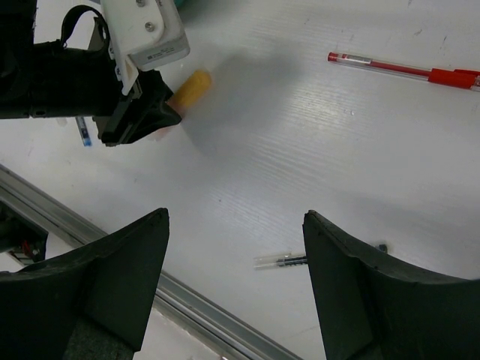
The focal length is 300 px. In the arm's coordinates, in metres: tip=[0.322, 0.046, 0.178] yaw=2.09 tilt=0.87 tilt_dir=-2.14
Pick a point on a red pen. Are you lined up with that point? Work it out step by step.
Red pen: at (463, 79)
Spot straight below the gripper: (321, 179)
Gap right in the image ≈ 0.107 m
Gap up in the image ≈ 0.084 m
Image right, in the arm's axes = (cos(yaw), sin(yaw)) = (cos(2.09), sin(2.09)) = (-0.496, 0.868)
Image up, in the arm's axes = (-sin(yaw), cos(yaw)) = (-0.868, -0.496)
Move = gap right × image right + gap up × image up = 0.107 × (-0.496, 0.868) + 0.084 × (-0.868, -0.496) = (-0.126, 0.051) m
Target = tip + move = (0.322, 0.046) + (-0.126, 0.051) = (0.196, 0.097) m
Length of the move = √((-0.126)² + 0.051²) = 0.136 m
Lined up (within 0.02 m)? 0.136 ≥ 0.02, so no
